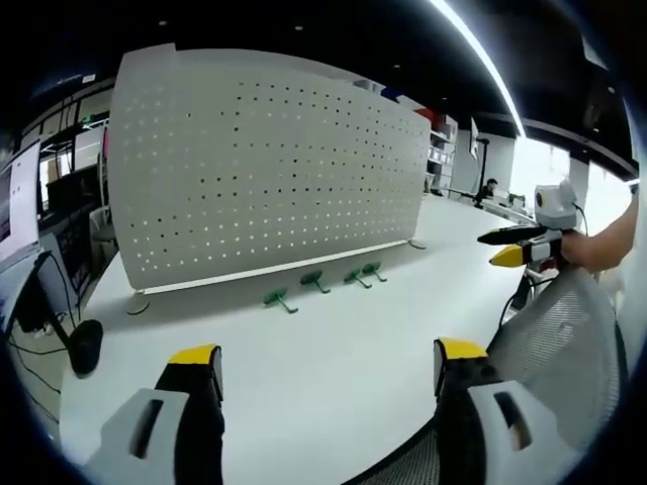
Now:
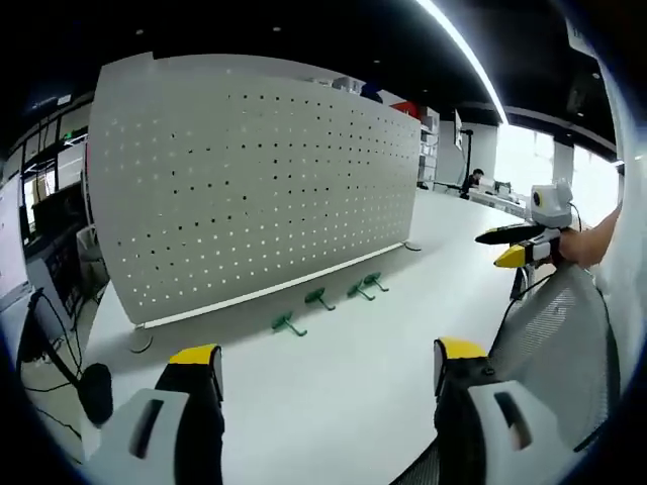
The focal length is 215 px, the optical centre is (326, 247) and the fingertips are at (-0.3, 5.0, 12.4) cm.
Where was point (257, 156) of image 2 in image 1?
[264, 139]
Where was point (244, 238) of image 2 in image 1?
[247, 215]
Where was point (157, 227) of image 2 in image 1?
[165, 197]
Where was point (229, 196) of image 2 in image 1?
[235, 175]
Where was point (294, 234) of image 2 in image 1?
[296, 217]
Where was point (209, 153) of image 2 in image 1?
[220, 133]
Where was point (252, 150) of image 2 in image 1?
[260, 133]
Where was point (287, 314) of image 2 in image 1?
[281, 291]
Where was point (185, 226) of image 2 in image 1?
[192, 198]
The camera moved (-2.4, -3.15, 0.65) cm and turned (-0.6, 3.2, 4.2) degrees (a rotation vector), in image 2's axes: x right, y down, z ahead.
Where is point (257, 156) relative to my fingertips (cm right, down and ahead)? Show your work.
In image 1: (264, 139)
Lens distortion: too large to triangulate
Estimated depth ≈ 28.6 cm
Right of the camera ≈ -10.3 cm
Down from the camera ≈ -13.5 cm
From the fingertips = (right, down, depth) - fingertips = (-10.3, -13.5, 28.6) - (-0.3, 5.0, 12.4) = (-10.0, -18.5, 16.2) cm
Between the fingers? no
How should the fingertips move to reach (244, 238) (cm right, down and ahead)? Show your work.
In image 1: (247, 215)
Lens distortion: too large to triangulate
Estimated depth ≈ 32.1 cm
Right of the camera ≈ -13.0 cm
Down from the camera ≈ -1.3 cm
From the fingertips = (right, down, depth) - fingertips = (-13.0, -1.3, 32.1) - (-0.3, 5.0, 12.4) = (-12.7, -6.3, 19.7) cm
Between the fingers? no
